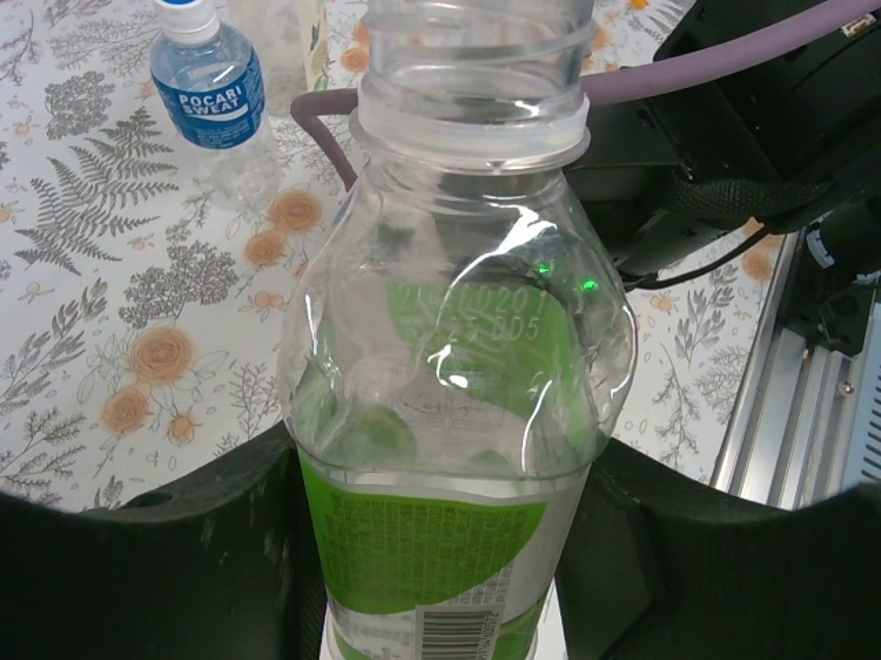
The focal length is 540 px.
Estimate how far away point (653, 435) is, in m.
0.394
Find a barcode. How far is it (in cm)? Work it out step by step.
Position in the image: (454, 633)
Edge pixels: (417, 633), (497, 633)
Apparent size = 497 - 417 = 80 px
True size ≈ 1.6 cm
Distance = focal length · true size / apparent size = 540 · 1.6 / 80 = 10.8 cm
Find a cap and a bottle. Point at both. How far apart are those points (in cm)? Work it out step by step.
Cap: pixel (187, 21), depth ≈ 28.9 cm
Bottle: pixel (203, 61), depth ≈ 30.9 cm
Gap in the image plane ≈ 1.1 cm
Depth gap = 30.9 - 28.9 = 2.0 cm
Total distance = √(gap in the image plane² + depth gap²) = √(1.1² + 2.0²) = 2.3 cm
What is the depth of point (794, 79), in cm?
16.0
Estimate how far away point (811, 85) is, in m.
0.157
